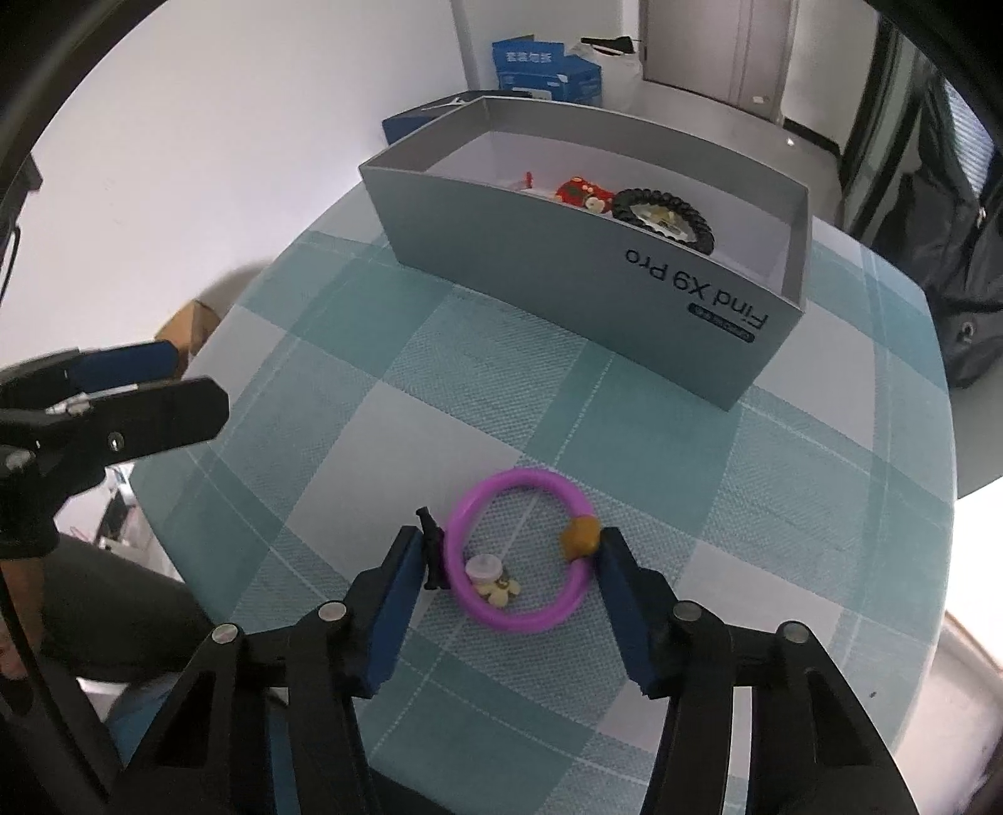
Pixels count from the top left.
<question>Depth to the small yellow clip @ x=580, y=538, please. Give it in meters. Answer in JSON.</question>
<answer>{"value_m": 0.111}</answer>
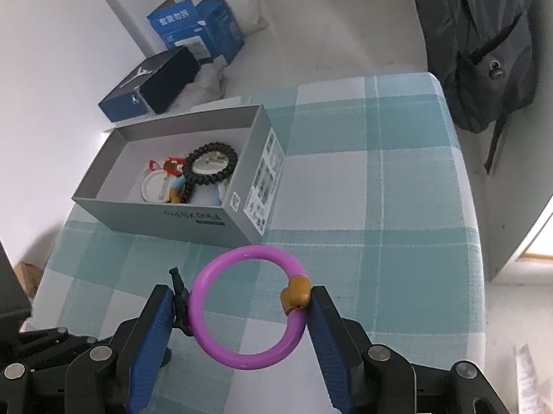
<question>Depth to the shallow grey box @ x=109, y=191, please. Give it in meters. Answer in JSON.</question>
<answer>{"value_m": 0.315}</answer>
